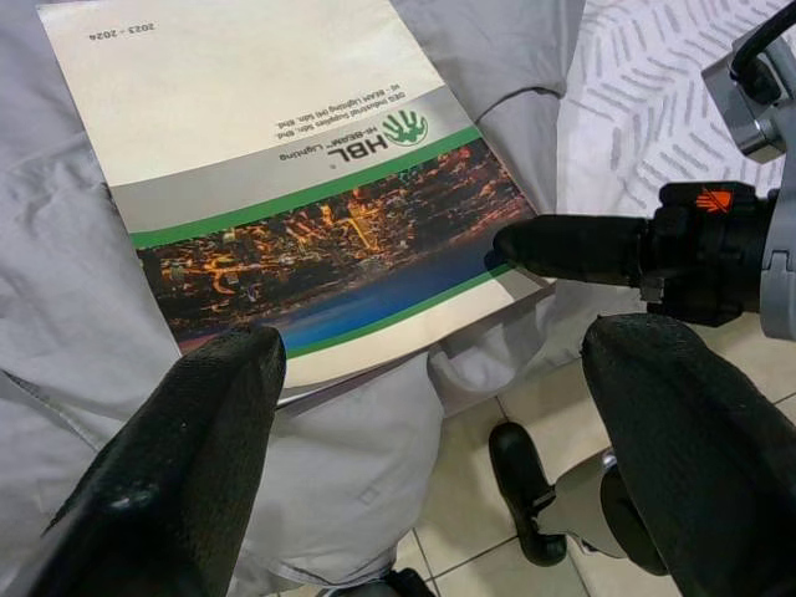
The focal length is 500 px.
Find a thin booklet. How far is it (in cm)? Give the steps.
Location: (305, 185)
Endpoints: (124, 220), (450, 90)
Apparent size = √((450 - 124)² + (220 - 90)²) = 351 px
True size ≈ 19.6 cm
Depth = focal length · true size / apparent size = 500 · 19.6 / 351 = 27.9 cm
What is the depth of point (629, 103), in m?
0.377
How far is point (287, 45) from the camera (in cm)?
31.4
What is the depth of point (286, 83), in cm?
29.7
